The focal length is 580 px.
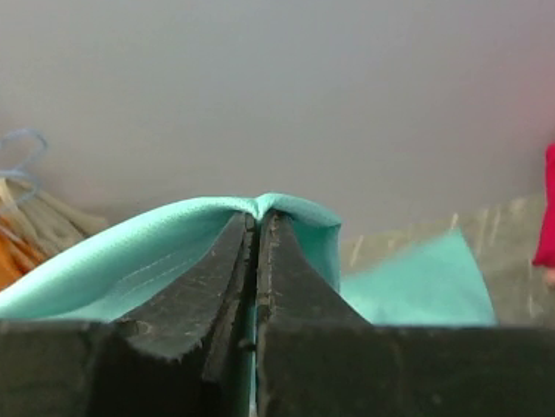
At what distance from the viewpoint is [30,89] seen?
83.3cm

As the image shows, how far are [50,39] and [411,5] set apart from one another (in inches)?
18.84

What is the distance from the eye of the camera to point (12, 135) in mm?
892

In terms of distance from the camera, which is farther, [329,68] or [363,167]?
[363,167]

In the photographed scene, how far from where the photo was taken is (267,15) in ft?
2.302

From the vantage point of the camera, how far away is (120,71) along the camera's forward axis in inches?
31.10

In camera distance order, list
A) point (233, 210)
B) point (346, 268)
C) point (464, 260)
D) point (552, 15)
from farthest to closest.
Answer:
point (346, 268), point (464, 260), point (552, 15), point (233, 210)

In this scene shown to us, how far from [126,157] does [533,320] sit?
610 millimetres

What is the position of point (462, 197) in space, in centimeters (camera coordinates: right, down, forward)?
(27.1, -1.7, 85.1)

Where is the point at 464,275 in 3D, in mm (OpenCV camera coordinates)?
(245, 87, 772)

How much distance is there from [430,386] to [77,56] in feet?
2.734

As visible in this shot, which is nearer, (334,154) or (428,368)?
(428,368)

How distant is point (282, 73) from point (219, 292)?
2.260 feet

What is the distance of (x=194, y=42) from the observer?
2.434ft

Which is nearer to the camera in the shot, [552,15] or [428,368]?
[428,368]

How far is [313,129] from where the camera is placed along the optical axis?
0.808m

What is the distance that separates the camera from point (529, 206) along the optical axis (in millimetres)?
817

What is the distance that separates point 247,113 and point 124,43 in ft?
0.622

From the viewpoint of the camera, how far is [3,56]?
801 millimetres

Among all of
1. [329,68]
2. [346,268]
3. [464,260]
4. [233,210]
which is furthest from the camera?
[346,268]

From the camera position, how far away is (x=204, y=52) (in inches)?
29.54

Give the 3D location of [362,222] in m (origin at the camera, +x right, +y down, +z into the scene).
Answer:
(0.132, 0.020, 0.913)

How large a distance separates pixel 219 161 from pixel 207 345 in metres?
0.815
